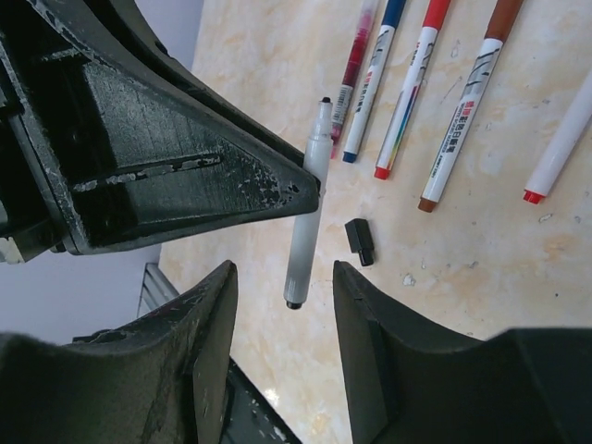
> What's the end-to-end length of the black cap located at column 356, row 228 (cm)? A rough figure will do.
3 centimetres.
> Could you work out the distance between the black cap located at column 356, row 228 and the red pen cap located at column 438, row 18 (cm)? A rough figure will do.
14 centimetres.
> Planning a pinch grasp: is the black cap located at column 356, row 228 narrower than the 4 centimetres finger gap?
Yes.
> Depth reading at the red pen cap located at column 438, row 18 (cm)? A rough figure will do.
22 centimetres.
